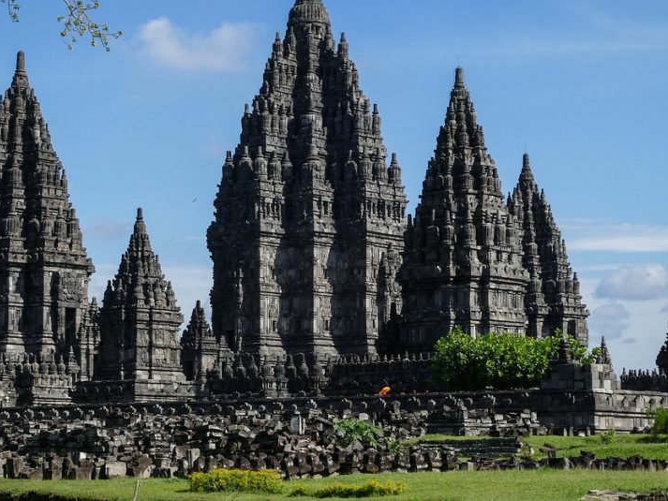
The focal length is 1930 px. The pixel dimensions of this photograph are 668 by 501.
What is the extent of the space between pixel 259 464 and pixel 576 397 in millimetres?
26206

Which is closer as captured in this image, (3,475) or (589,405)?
(3,475)

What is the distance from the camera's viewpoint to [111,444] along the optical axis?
213 ft

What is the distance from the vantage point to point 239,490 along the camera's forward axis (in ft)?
171

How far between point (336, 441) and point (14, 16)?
1084 inches

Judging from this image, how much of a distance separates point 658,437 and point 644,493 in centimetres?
2079

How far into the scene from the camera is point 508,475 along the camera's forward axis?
179ft

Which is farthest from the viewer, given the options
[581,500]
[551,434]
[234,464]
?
[551,434]

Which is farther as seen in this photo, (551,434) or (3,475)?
(551,434)

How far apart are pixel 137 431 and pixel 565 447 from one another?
1608cm

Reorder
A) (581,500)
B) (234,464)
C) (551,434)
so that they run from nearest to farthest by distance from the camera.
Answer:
(581,500) < (234,464) < (551,434)

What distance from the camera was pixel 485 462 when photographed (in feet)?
194

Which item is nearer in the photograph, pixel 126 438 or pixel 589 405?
pixel 126 438

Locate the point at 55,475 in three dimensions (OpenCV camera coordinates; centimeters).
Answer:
(-843, 681, 5844)

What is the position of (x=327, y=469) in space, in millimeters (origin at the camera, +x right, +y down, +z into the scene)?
(-193, 6468, 56906)

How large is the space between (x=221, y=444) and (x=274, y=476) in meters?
9.90

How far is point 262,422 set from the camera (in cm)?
7075

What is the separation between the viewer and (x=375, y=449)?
61.2 m

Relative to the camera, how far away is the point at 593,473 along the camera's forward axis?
178ft

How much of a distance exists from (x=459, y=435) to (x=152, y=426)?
470 inches

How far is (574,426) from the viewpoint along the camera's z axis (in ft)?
257

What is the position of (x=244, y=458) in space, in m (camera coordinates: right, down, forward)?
(-2.67, 6.18, 57.34)

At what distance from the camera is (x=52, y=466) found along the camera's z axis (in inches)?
2319
